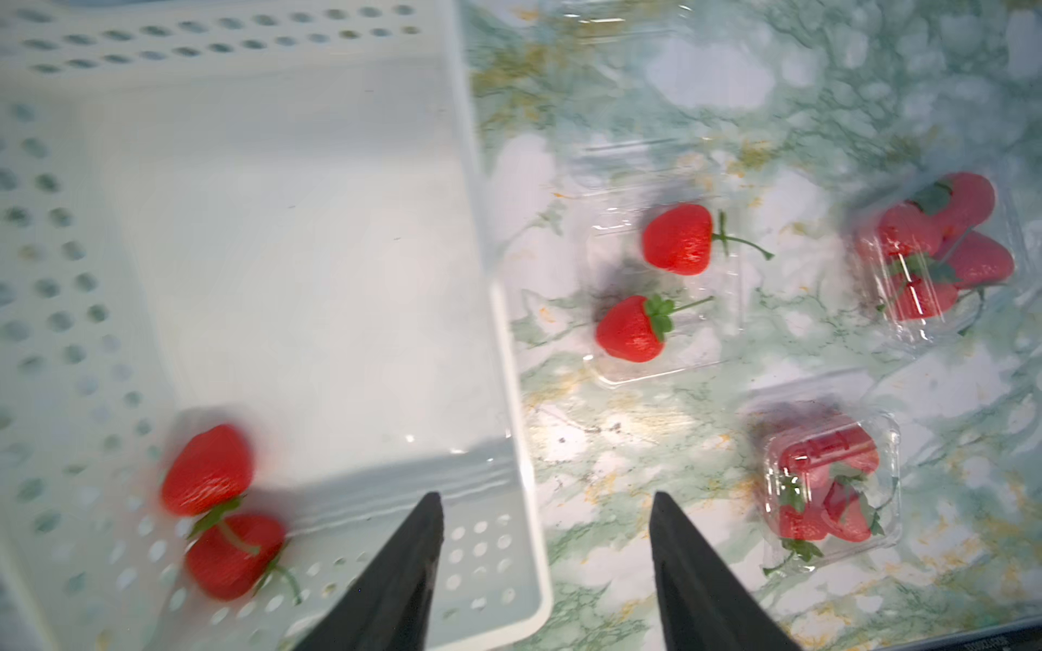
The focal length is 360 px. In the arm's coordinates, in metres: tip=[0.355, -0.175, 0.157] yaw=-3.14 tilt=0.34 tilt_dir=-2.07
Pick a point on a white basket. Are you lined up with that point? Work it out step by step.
White basket: at (240, 251)
Spot straight below the gripper: (511, 398)
Gap right in the image ≈ -0.147 m
Gap up in the image ≈ 0.059 m
Image right, in the arm's axes = (cos(yaw), sin(yaw)) = (cos(-3.14), sin(-3.14)) = (-1.000, -0.002)
Image up, in the arm's axes = (-sin(yaw), cos(yaw)) = (0.002, -1.000)
Move = gap right × image right + gap up × image up = -0.147 × (-1.000, -0.002) + 0.059 × (0.002, -1.000) = (0.147, -0.059) m
Goal = tip + move = (0.355, -0.175) + (0.147, -0.059) = (0.502, -0.234) m
Distance to move = √(0.147² + (-0.059)²) = 0.158 m
Lined up (within 0.02 m)? 0.158 ≥ 0.02, so no
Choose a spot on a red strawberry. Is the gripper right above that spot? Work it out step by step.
Red strawberry: at (211, 471)
Spot straight below the gripper: (511, 398)
Gap right in the image ≈ -0.167 m
Gap up in the image ≈ -0.057 m
Image right, in the arm's axes = (cos(yaw), sin(yaw)) = (cos(-3.14), sin(-3.14)) = (-1.000, -0.002)
Image up, in the arm's axes = (-sin(yaw), cos(yaw)) = (0.002, -1.000)
Move = gap right × image right + gap up × image up = -0.167 × (-1.000, -0.002) + (-0.057) × (0.002, -1.000) = (0.167, 0.057) m
Goal = tip + move = (0.355, -0.175) + (0.167, 0.057) = (0.522, -0.118) m
Distance to move = √(0.167² + 0.057²) = 0.176 m
Lined up (within 0.02 m)? 0.176 ≥ 0.02, so no
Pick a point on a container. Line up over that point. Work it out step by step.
Container: at (939, 254)
Spot straight below the gripper: (511, 398)
Gap right in the image ≈ 0.279 m
Gap up in the image ≈ 0.055 m
Image right, in the arm's axes = (cos(yaw), sin(yaw)) = (cos(-3.14), sin(-3.14)) = (-1.000, -0.002)
Image up, in the arm's axes = (-sin(yaw), cos(yaw)) = (0.002, -1.000)
Move = gap right × image right + gap up × image up = 0.279 × (-1.000, -0.002) + 0.055 × (0.002, -1.000) = (-0.279, -0.056) m
Goal = tip + move = (0.355, -0.175) + (-0.279, -0.056) = (0.076, -0.231) m
Distance to move = √((-0.279)² + (-0.056)²) = 0.285 m
Lined up already (within 0.02 m)? 0.285 ≥ 0.02, so no
